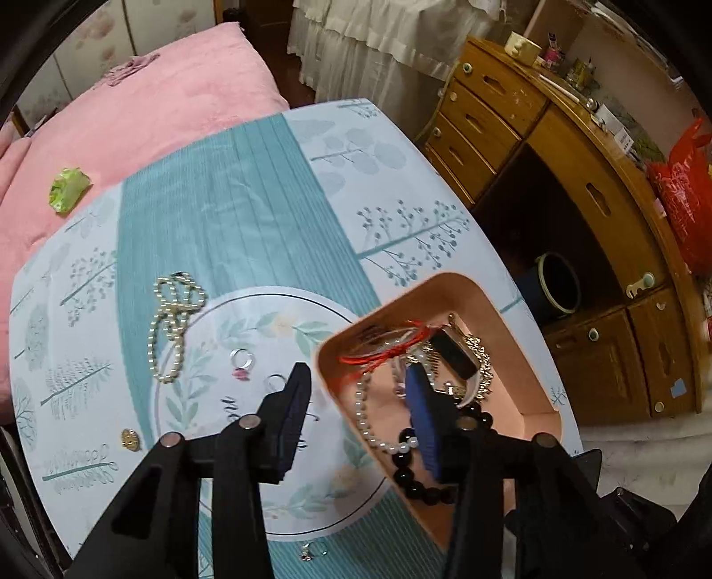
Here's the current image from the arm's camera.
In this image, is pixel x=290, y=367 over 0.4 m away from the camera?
No.

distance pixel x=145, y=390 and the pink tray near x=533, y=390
0.315 m.

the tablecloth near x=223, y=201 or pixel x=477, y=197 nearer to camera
The tablecloth near x=223, y=201.

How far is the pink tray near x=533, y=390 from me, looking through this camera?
0.174 m.

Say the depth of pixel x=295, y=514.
0.157 m.

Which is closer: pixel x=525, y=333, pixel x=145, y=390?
Pixel x=145, y=390.

